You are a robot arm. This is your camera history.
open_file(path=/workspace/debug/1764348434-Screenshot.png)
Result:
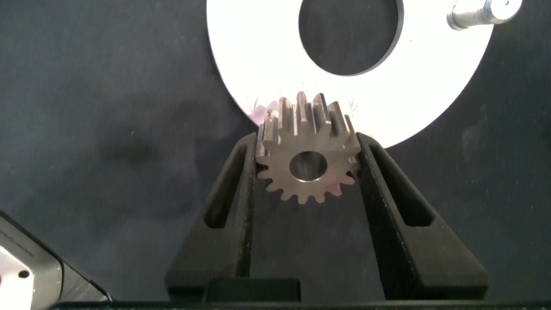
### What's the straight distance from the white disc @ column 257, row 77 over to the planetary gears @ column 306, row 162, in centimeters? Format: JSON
{"result_cm": 5.5}

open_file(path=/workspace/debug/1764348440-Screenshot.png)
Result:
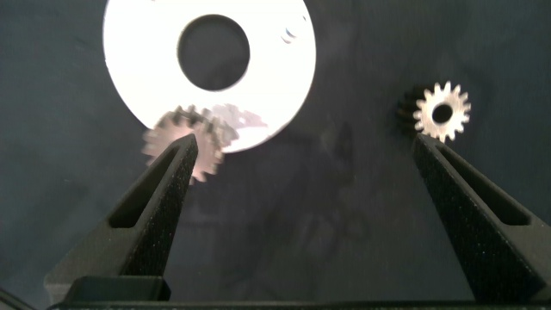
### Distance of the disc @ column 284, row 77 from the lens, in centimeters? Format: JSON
{"result_cm": 19.5}

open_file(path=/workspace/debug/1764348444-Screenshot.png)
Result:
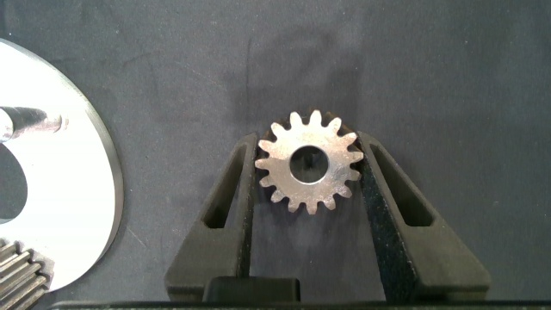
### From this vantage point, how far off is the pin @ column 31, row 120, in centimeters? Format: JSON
{"result_cm": 11.2}

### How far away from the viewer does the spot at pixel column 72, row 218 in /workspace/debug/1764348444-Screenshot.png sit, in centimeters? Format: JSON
{"result_cm": 14.0}

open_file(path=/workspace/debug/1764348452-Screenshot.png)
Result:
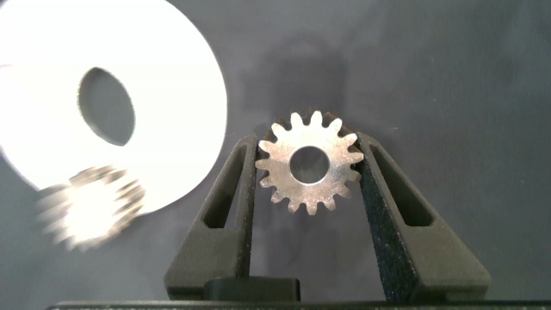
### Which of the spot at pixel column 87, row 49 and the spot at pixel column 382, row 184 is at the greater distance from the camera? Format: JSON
{"result": "spot at pixel column 87, row 49"}

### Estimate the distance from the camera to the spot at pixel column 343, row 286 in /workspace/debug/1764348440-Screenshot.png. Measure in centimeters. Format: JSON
{"result_cm": 25.1}

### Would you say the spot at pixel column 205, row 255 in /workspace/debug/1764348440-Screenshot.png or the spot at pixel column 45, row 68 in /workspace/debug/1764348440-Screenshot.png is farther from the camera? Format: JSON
{"result": "spot at pixel column 205, row 255 in /workspace/debug/1764348440-Screenshot.png"}

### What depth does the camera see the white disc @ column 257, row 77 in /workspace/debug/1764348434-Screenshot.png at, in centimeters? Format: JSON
{"result_cm": 14.3}

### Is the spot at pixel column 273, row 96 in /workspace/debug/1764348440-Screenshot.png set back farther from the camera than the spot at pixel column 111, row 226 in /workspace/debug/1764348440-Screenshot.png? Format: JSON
{"result": true}

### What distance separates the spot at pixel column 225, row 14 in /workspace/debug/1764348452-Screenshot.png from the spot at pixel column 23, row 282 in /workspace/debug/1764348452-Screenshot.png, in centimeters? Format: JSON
{"result_cm": 25.4}

